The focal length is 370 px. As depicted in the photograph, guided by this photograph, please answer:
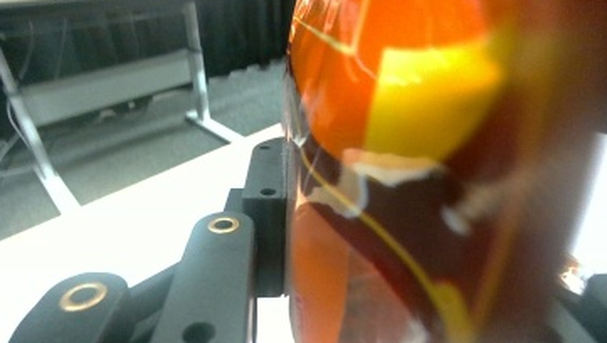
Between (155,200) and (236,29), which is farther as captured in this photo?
(236,29)

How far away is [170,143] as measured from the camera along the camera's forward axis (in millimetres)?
1780

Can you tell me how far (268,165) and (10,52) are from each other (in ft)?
5.836

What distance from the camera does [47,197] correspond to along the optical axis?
56.40 inches

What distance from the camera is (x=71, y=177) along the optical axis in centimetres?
152.2

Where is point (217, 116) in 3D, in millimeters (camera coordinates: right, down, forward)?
(-463, -294, 1973)

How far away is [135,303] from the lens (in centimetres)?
6.5

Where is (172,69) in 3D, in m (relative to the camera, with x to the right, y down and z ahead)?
(-0.617, -0.478, 1.715)

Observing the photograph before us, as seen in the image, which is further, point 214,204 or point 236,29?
point 236,29

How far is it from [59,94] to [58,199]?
16.21 inches

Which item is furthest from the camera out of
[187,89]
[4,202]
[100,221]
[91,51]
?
[187,89]

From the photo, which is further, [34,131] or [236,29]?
[236,29]

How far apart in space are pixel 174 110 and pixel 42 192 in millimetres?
844

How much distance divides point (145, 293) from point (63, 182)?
1659 mm

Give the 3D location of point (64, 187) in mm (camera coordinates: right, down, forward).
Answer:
(-941, 63, 1413)

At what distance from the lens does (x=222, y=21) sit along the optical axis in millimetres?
2229

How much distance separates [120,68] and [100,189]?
0.527 m

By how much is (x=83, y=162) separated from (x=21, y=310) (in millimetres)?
1596

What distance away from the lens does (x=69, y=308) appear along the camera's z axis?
2.24 inches

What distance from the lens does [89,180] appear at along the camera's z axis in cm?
150.4

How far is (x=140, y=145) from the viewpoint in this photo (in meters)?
1.761

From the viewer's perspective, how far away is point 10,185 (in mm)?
1487

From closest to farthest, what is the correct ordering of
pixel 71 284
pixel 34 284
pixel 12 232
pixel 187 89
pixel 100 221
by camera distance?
pixel 71 284
pixel 34 284
pixel 100 221
pixel 12 232
pixel 187 89
